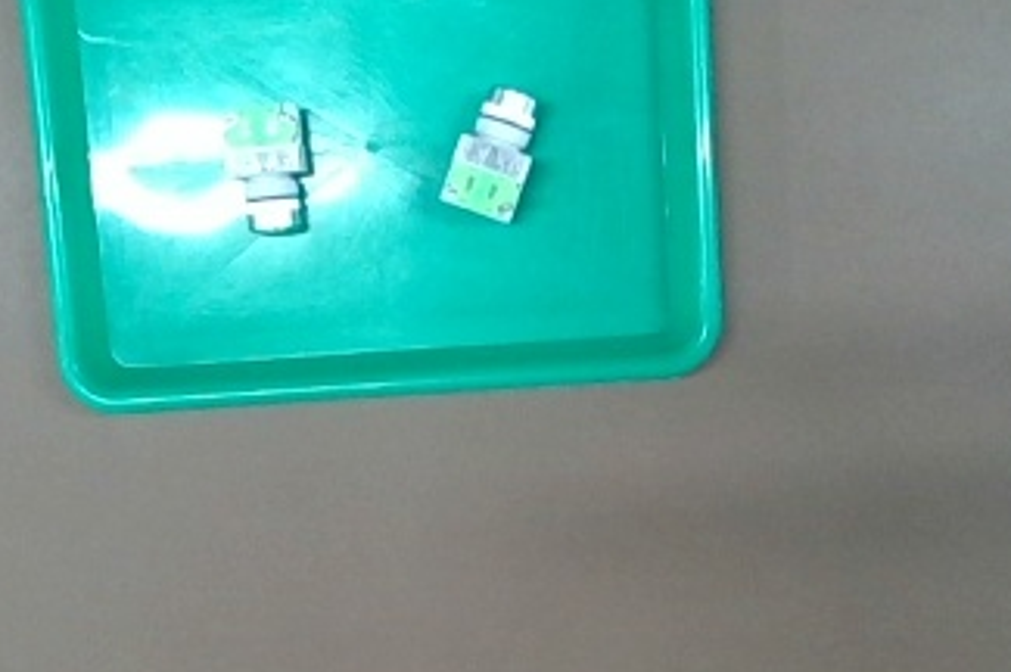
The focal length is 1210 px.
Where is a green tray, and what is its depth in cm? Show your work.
Position in the image: (365, 1)
Edges: (41, 159), (711, 111)
Span in the image = sqrt((711 - 41)^2 + (159 - 111)^2) = 672 px
Real span ≈ 33.5 cm
Depth = focal length * real span / span in the image = 1210 * 33.5 / 672 = 60.3 cm
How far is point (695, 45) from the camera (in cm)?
58.5
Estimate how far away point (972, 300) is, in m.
0.620
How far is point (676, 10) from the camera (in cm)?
59.3
